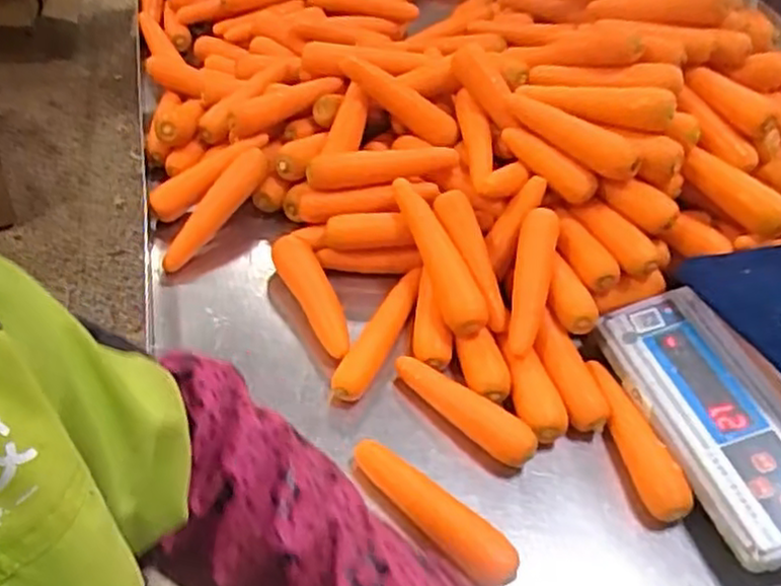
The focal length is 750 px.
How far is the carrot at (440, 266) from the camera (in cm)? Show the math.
Edge pixels: (402, 178), (464, 336)
True size ≈ 18.3 cm
Size in the image = √((464 - 402)² + (336 - 178)²) = 170 px
Distance = focal length × true size / size in the image = 750 × 18.3 / 170 = 80.7 cm
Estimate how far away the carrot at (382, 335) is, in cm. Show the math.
Edge pixels: (421, 270), (336, 399)
True size ≈ 16.4 cm
Size in the image = √((421 - 336)² + (399 - 270)²) = 154 px
Distance = focal length × true size / size in the image = 750 × 16.4 / 154 = 79.9 cm
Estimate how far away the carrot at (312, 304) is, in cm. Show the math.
Edge pixels: (280, 236), (346, 353)
True size ≈ 14.7 cm
Size in the image = √((346 - 280)² + (353 - 236)²) = 134 px
Distance = focal length × true size / size in the image = 750 × 14.7 / 134 = 82.3 cm
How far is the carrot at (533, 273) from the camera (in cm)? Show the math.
Edge pixels: (542, 207), (520, 356)
True size ≈ 15.7 cm
Size in the image = √((542 - 520)² + (356 - 207)²) = 151 px
Distance = focal length × true size / size in the image = 750 × 15.7 / 151 = 78.0 cm
